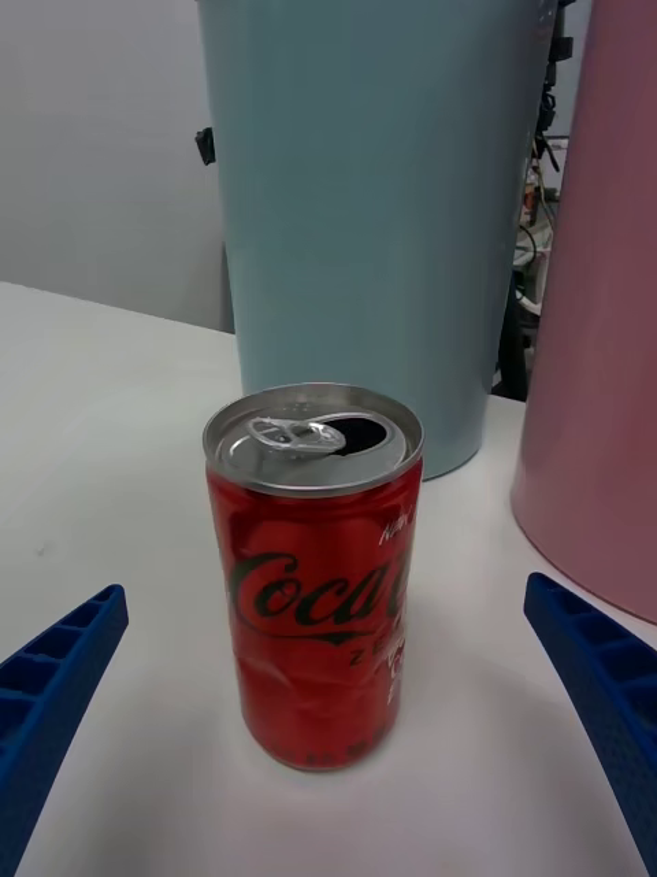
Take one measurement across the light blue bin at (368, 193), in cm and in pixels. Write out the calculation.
Actual span ≈ 13.6 cm
Opposite edges: (226, 238), (513, 238)
Apparent span = 513 − 226 = 287 px
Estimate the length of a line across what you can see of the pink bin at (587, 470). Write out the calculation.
Actual span ≈ 19.0 cm
Opposite edges: (584, 66), (584, 585)
Apparent span = 585 − 66 = 519 px
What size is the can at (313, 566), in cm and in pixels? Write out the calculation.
Actual span ≈ 11.0 cm
Opposite edges: (313, 384), (313, 769)
Apparent span = 769 − 384 = 385 px
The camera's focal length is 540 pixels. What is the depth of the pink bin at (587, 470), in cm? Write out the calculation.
Distance from the camera = focal length × actual span ÷ apparent span = 540 × 19.0 ÷ 519 = 19.8 cm
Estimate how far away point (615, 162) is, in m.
0.16
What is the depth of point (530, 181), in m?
1.73
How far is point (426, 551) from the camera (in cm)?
24.3
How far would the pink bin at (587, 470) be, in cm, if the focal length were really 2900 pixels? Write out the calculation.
Distance from the camera = focal length × actual span ÷ apparent span = 2900 × 19.0 ÷ 519 = 106.2 cm
